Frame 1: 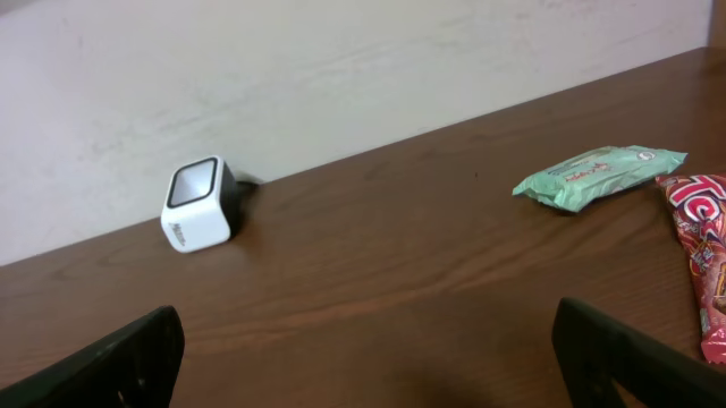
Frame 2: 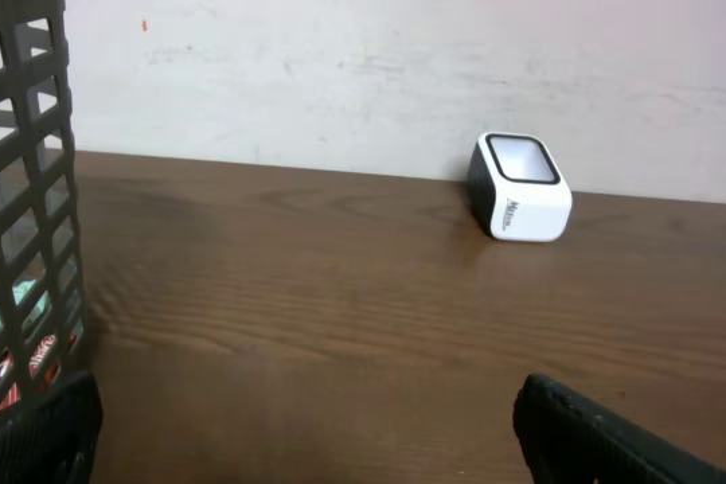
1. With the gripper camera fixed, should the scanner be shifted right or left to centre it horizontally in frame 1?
right
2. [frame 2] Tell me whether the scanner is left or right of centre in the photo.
right
